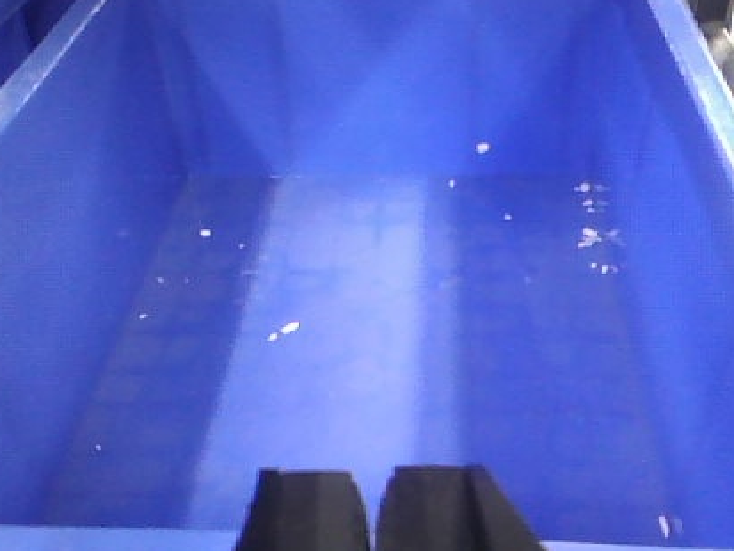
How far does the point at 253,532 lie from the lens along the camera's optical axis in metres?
0.102

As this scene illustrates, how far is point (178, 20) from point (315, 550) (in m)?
0.579

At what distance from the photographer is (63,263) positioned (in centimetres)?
47.6

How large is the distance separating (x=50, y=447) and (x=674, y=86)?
0.367 m

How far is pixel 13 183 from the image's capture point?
0.428 metres

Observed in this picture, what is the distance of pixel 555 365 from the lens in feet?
1.667

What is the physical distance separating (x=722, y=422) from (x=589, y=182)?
31.5cm

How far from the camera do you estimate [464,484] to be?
10.9 centimetres

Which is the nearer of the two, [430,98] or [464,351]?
[464,351]

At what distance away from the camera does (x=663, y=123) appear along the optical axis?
0.464m

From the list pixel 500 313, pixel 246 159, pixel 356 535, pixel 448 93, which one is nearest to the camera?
pixel 356 535

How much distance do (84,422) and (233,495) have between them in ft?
0.346

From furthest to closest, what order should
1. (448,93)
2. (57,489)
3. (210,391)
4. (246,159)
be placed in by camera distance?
(246,159) → (448,93) → (210,391) → (57,489)

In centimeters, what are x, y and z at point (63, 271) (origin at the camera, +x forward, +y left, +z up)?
(47.6, 16.3, 0.2)

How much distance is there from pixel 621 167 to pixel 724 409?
9.27 inches

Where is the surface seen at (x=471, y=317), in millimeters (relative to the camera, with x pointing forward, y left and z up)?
(546, -65, -26)

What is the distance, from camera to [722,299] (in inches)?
14.41

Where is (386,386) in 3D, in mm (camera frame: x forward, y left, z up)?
(502, -11, -64)

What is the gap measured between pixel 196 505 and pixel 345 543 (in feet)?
1.196

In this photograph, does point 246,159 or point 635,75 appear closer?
point 635,75

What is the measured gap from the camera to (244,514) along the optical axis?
43.5cm

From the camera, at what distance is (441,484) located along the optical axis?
0.109m
